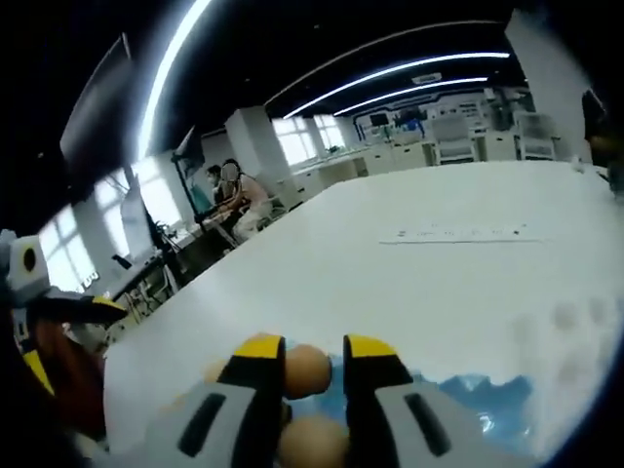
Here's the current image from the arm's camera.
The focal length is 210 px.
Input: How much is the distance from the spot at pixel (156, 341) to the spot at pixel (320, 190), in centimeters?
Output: 301.0
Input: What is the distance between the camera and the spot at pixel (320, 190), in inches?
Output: 121.7
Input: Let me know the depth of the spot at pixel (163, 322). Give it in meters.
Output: 0.336
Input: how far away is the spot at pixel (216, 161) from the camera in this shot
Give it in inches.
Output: 162.9
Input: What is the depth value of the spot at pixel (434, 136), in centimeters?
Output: 169.6
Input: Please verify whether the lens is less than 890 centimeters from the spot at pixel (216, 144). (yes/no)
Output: Yes
